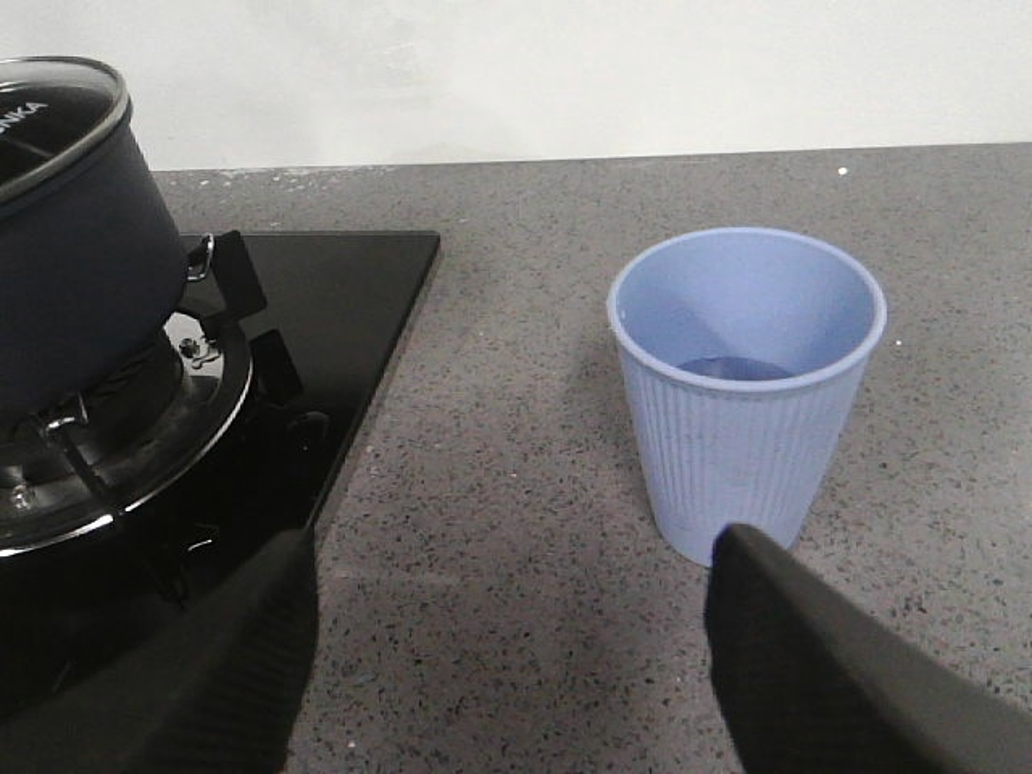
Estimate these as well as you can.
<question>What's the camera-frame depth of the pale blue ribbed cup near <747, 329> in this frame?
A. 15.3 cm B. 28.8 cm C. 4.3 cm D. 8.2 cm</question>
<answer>B</answer>
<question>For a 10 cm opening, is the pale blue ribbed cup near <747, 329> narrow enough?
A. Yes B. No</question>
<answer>A</answer>
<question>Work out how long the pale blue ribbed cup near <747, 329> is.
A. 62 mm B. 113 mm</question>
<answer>B</answer>
